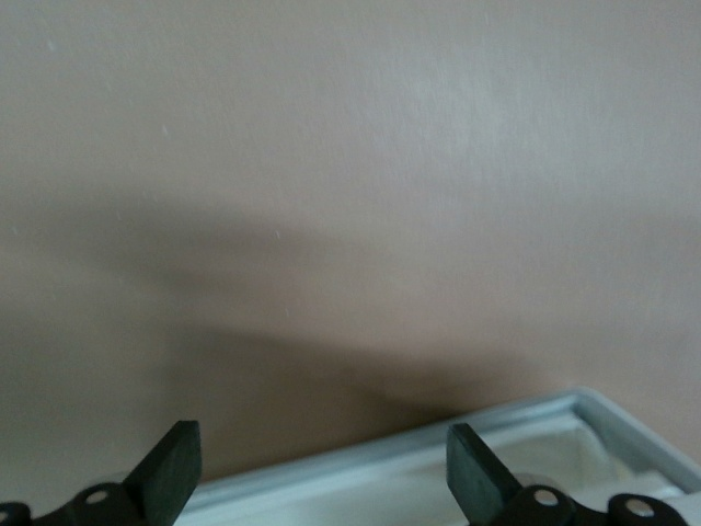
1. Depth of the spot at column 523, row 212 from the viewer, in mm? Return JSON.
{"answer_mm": 237}
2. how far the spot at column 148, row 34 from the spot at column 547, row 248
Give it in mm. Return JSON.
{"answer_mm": 239}
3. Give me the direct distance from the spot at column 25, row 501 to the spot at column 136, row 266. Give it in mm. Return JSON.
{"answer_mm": 170}
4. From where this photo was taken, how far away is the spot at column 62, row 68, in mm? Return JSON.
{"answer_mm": 208}
